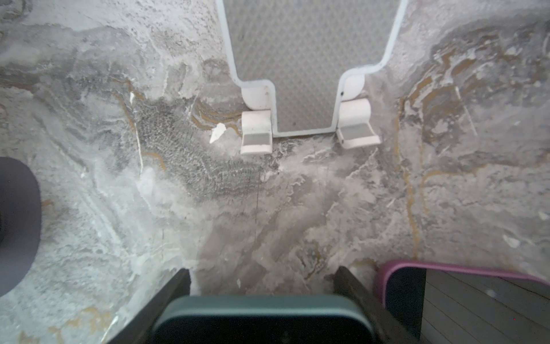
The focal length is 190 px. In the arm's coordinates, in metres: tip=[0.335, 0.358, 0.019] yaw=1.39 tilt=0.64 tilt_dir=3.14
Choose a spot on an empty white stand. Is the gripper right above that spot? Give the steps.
Empty white stand: pixel (307, 59)
Spot straight below the gripper: (261, 272)
Offset right in the image ≈ 0.025 m
Offset up in the image ≈ 0.088 m
Image right, in the arm's axes = (cos(yaw), sin(yaw)) = (cos(1.39), sin(1.39)) = (0.180, 0.984)
Image up, in the arm's axes = (-sin(yaw), cos(yaw)) = (-0.984, 0.180)
Move = offset right × image right + offset up × image up = 0.025 × (0.180, 0.984) + 0.088 × (-0.984, 0.180) = (-0.082, 0.040) m
Goal = tip + move = (0.335, 0.358) + (-0.082, 0.040) = (0.253, 0.398) m
Length of the move = √((-0.082)² + 0.040²) = 0.091 m
Lined up (within 0.02 m)? 0.091 ≥ 0.02, so no
